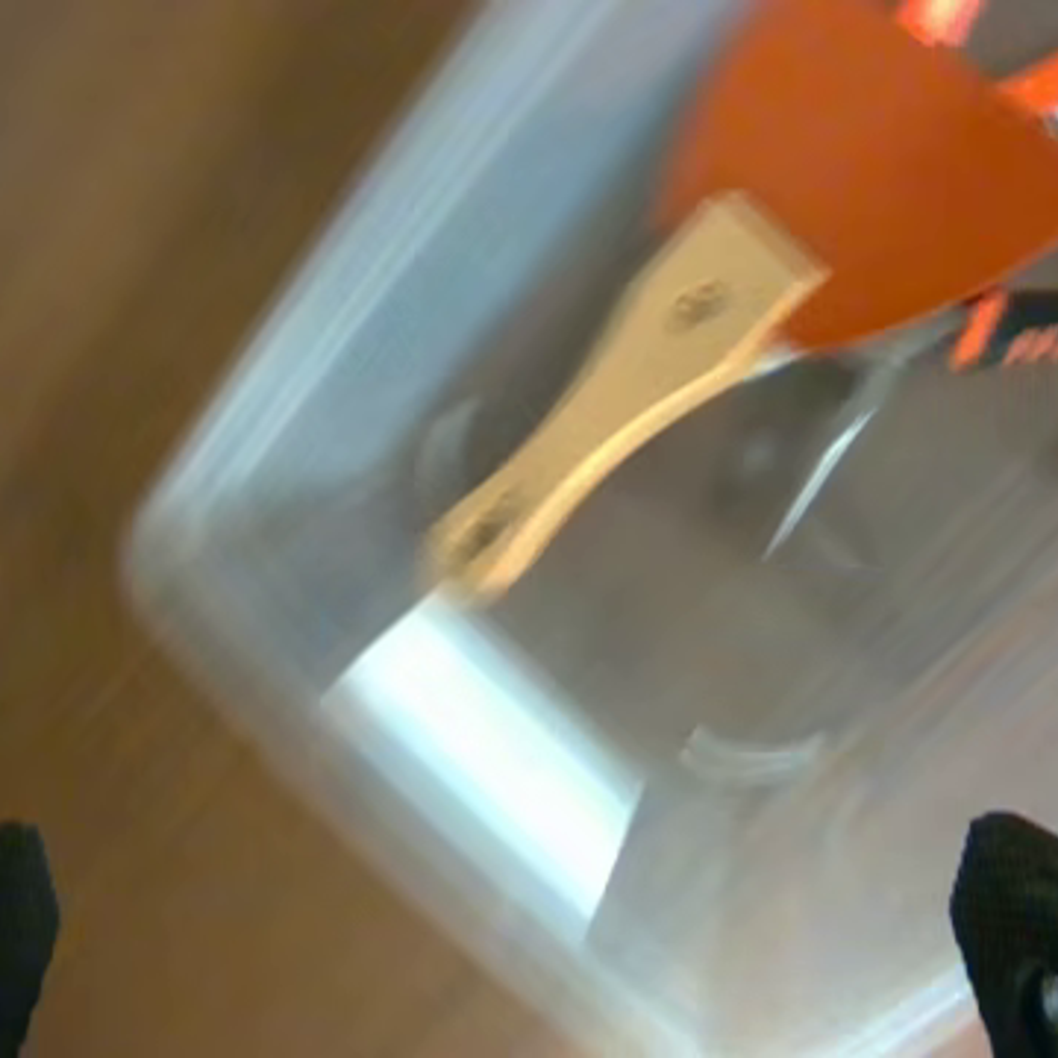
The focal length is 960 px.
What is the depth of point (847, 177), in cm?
23.0
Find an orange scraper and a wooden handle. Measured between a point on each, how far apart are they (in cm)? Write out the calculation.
Orange scraper: at (871, 186), depth ≈ 22.8 cm
Wooden handle: at (727, 280), depth ≈ 24.0 cm
Offset across the image ≈ 3.7 cm
Depth offset = 24.0 − 22.8 = 1.2 cm
Total distance = √(offset across the image² + depth offset²) = √(3.7² + 1.2²) = 3.9 cm
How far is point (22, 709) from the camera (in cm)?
36.6
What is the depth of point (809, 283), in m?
0.233
